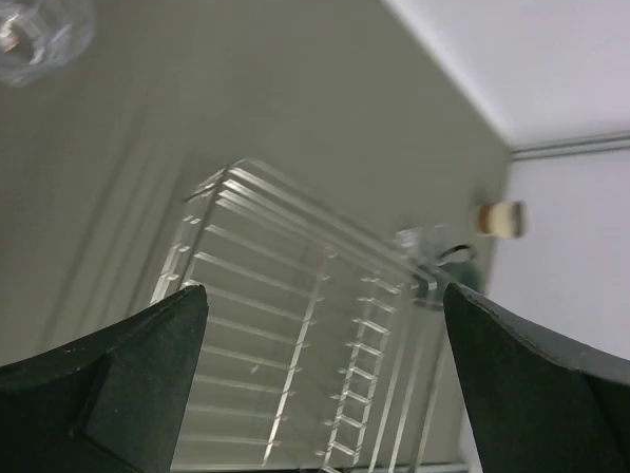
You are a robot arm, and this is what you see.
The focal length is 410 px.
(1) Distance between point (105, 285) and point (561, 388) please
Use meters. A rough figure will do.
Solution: The distance is about 0.40 metres.
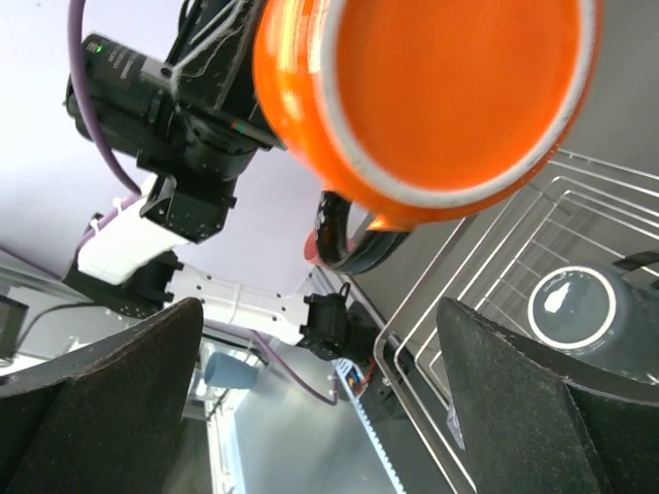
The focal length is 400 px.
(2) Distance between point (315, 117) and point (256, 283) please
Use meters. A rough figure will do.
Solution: The distance is about 0.85 metres.
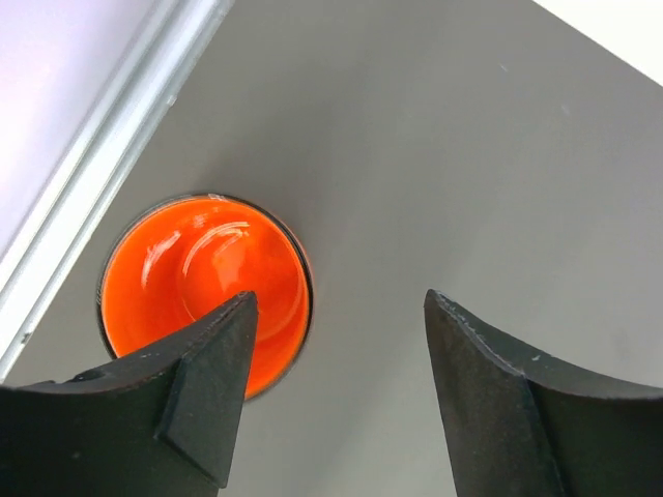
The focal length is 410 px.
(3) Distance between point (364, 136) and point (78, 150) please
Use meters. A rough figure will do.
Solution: The distance is about 0.18 metres.
